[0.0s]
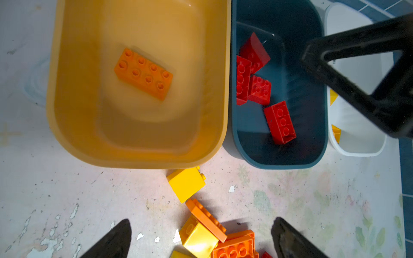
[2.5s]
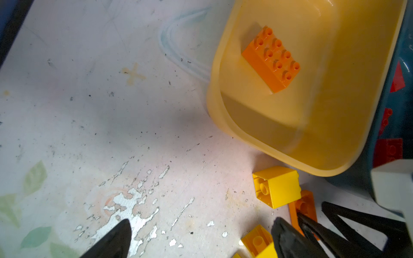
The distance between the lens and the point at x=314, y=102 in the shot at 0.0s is 9.2 inches.
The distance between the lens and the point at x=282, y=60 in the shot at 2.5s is 6.6 inches.
